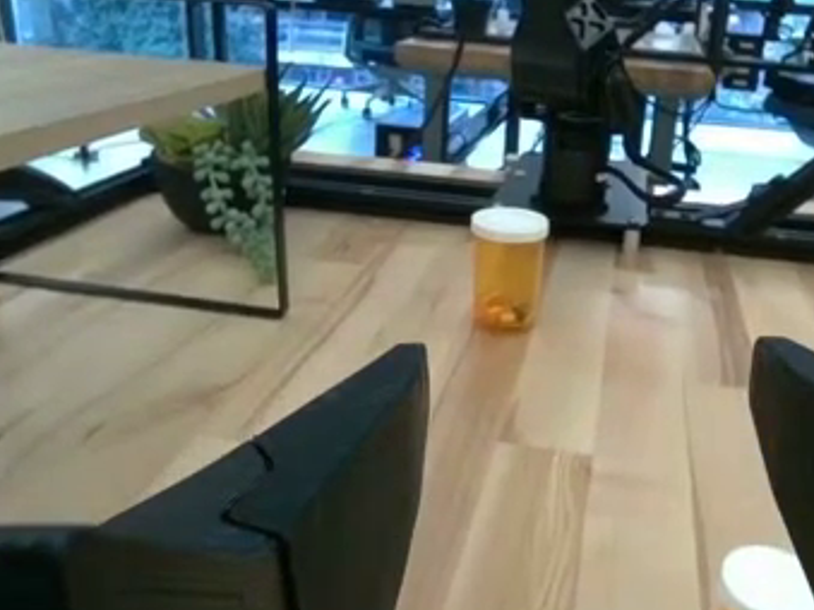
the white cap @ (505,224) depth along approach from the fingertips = 13.0 inches.
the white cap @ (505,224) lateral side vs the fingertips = Left.
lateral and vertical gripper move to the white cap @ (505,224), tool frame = 0.7 inches left; 3.5 inches down.
